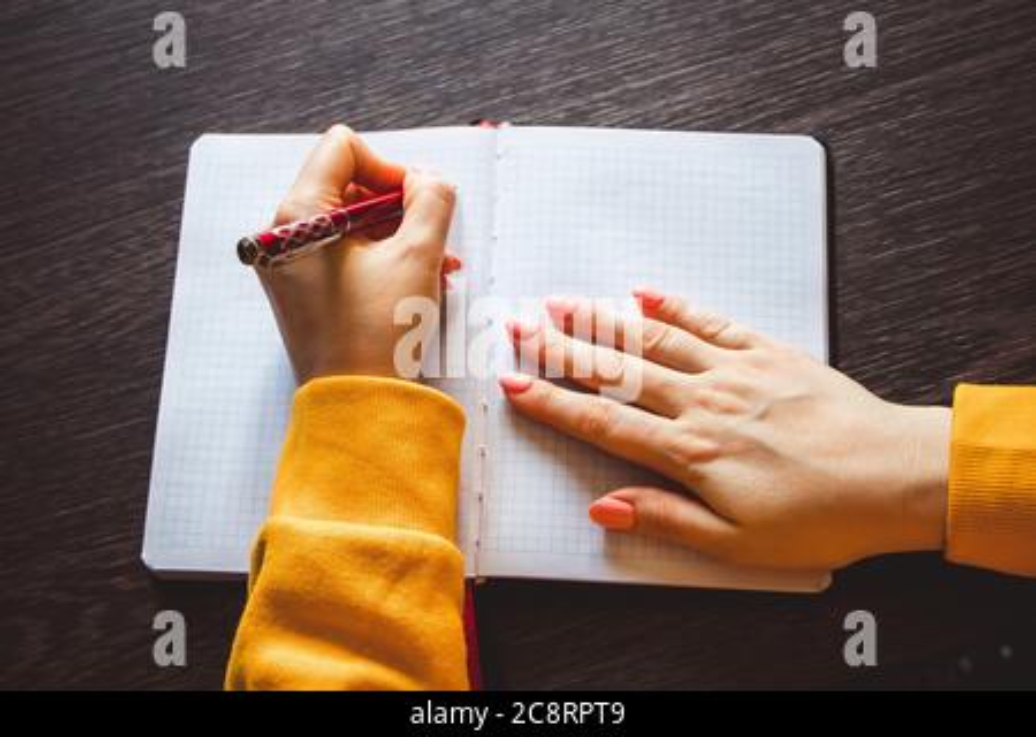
(1) Give me the width of the white page @ (622, 247), please. Use centimeters. Roughly is fine. Return JSON.
Solution: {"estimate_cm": 16}
(2) How far from the camera would you say the red pen is in centimeters? Roughly is fine. Return JSON.
Solution: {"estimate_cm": 64}
(3) Actual length of the open notebook, please. Use centimeters. Roughly is fine. Return JSON.
Solution: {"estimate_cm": 33}
(4) Hey, how wide's the ribbed cuff @ (371, 454) in centimeters? Roughly is fine. Return JSON.
Solution: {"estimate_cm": 7}
(5) Distance from the white page @ (622, 247) to the open notebook @ (507, 252) in centimeters? Roughly is fine. Return JSON.
Solution: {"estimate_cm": 5}
(6) What is the real-world size of the notebook spine at its longest in centimeters? Roughly is fine. Return JSON.
Solution: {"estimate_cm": 20}
